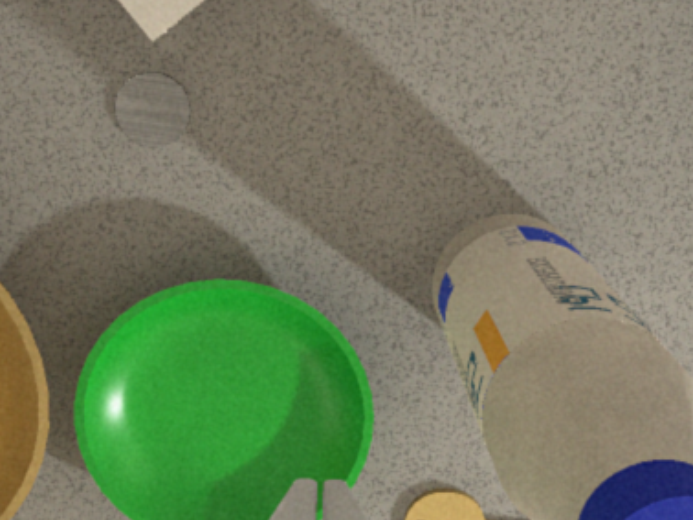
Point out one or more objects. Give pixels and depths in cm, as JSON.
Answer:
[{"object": "bowl", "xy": [220, 411], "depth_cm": 33.4}, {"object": "coin", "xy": [153, 108], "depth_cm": 30.5}, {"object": "bottle", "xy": [594, 429], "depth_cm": 20.3}]

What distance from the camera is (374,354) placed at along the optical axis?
0.335 meters

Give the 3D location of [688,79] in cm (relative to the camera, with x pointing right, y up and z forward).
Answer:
(10.4, 5.5, 31.2)

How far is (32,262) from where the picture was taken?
1.049ft

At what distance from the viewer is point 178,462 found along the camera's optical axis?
339 millimetres

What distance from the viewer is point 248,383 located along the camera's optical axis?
331 mm

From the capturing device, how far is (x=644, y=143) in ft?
1.041

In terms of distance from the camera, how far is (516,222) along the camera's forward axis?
31.2 centimetres

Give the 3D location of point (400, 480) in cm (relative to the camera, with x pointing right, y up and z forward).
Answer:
(1.8, -7.5, 34.9)

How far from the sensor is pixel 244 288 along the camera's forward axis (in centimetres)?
30.8

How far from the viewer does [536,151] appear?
316 millimetres
